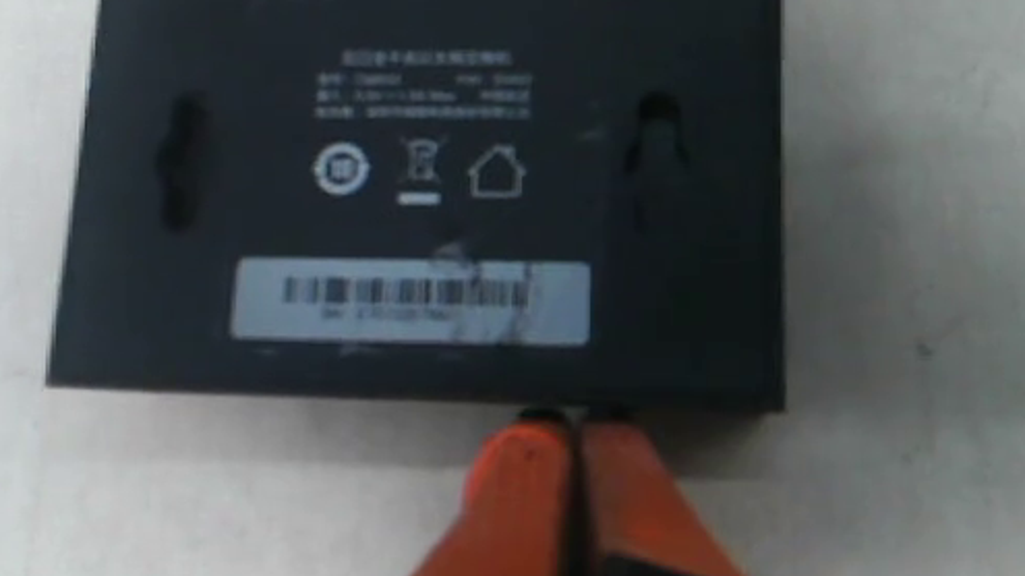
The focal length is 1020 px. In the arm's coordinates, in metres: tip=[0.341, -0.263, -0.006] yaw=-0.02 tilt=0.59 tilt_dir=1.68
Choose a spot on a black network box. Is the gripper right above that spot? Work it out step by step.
Black network box: pixel (373, 177)
Where the gripper would land: (586, 483)
Gap right in the image ≈ -0.021 m
Gap up in the image ≈ 0.032 m
Image right, in the arm's axes = (cos(yaw), sin(yaw)) = (cos(-0.02), sin(-0.02)) = (1.000, -0.020)
Image up, in the arm's axes = (-sin(yaw), cos(yaw)) = (0.020, 1.000)
Move = gap right * image right + gap up * image up = -0.021 * (1.000, -0.020) + 0.032 * (0.020, 1.000) = (-0.020, 0.032) m
New position = tip + move = (0.341, -0.263) + (-0.020, 0.032) = (0.321, -0.231) m
Length of the move = sqrt((-0.020)^2 + 0.032^2) = 0.038 m
Lined up (within 0.02 m)? 0.038 >= 0.02, so no
